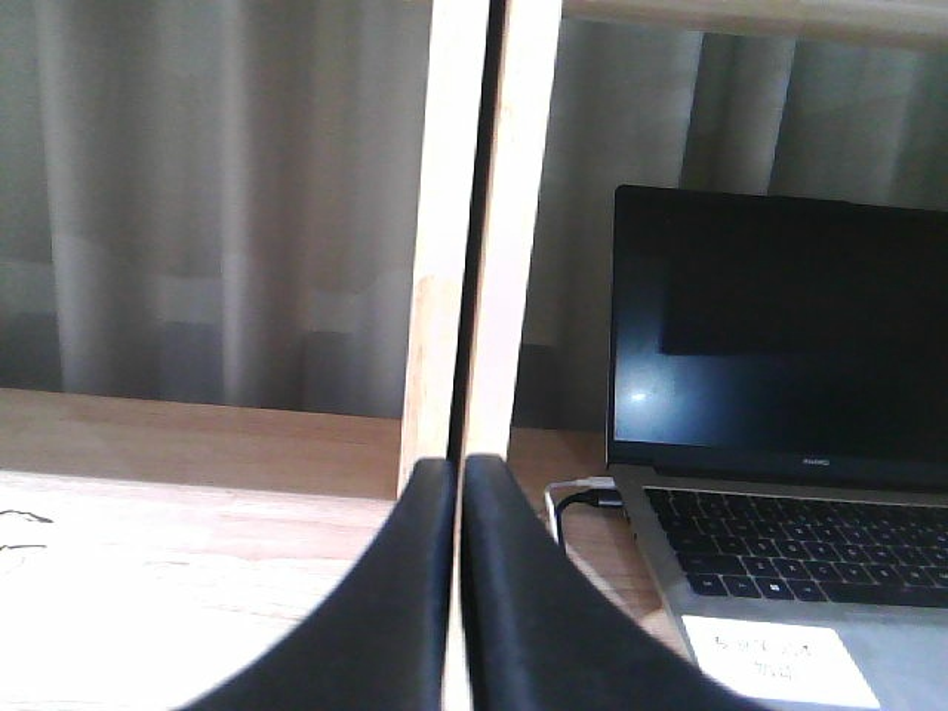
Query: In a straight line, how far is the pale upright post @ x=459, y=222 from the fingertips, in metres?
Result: ~0.160m.
